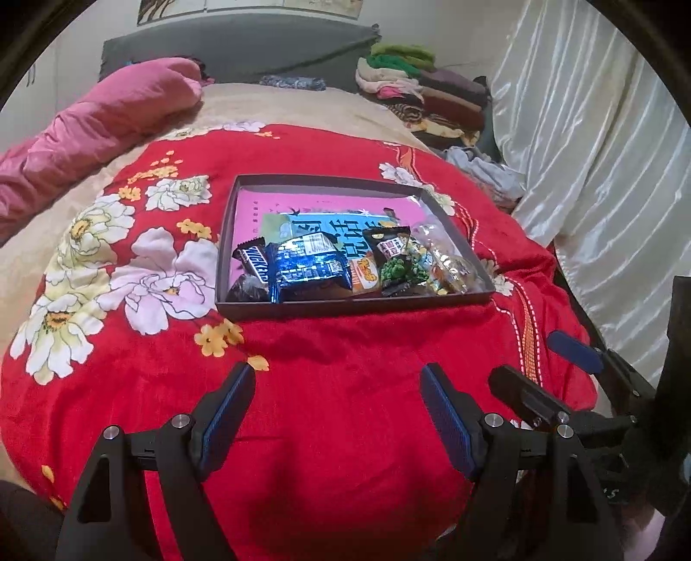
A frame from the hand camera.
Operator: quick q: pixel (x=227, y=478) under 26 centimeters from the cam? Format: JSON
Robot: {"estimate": true}
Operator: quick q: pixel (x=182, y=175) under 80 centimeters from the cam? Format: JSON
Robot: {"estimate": true}
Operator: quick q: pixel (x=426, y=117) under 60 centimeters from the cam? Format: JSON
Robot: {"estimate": false}
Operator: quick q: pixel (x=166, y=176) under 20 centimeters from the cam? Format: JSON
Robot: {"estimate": false}
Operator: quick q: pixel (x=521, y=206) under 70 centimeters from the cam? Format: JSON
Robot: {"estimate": false}
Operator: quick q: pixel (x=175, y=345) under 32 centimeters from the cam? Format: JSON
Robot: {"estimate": true}
